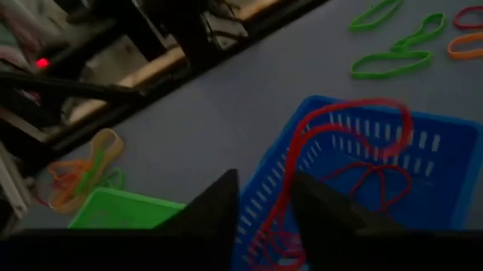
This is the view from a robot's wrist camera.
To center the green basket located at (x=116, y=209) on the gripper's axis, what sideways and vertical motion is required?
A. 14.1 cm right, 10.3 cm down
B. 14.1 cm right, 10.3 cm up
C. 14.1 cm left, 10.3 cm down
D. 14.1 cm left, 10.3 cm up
C

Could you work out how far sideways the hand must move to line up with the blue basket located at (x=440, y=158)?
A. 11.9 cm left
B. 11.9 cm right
B

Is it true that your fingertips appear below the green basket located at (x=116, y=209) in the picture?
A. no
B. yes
A

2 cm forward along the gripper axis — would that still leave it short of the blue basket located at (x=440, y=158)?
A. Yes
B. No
A

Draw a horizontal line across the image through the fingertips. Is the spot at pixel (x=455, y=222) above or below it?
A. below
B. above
A

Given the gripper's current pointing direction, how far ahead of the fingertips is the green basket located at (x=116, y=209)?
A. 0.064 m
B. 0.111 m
B

